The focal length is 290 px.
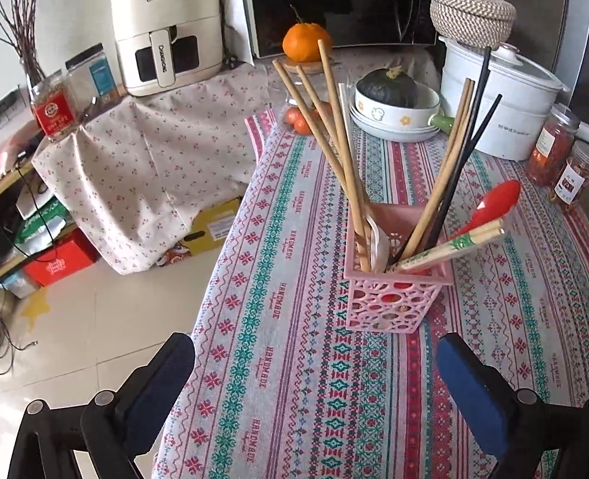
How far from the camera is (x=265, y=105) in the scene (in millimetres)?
612

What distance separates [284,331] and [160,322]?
500mm

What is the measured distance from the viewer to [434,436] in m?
0.187

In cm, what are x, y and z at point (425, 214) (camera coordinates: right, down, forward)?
(9.9, -2.0, 20.4)

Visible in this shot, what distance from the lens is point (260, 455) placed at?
19.7 centimetres

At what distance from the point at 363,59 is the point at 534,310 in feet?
2.091

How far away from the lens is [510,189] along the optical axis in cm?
14.1

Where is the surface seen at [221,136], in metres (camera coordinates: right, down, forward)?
(-0.174, -0.243, 0.640)

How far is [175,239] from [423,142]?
1.824ft

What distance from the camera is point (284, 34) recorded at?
0.467m

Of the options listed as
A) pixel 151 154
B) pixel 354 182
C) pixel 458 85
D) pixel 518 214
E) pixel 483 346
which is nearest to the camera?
pixel 354 182

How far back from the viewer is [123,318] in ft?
2.128

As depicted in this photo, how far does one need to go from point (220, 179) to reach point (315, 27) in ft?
1.423

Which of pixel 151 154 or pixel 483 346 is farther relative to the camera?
pixel 151 154

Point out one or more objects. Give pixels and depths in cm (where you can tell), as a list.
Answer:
- squash [392,89]: 41.0 cm
- pink holder [392,288]: 20.1 cm
- tablecloth [288,406]: 22.6 cm
- white spoon [377,241]: 21.2 cm
- red spoon [496,205]: 14.7 cm
- white pot [505,105]

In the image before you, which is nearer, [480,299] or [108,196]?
[480,299]

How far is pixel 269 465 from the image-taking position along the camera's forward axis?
190 millimetres

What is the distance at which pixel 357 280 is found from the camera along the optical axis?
204 millimetres
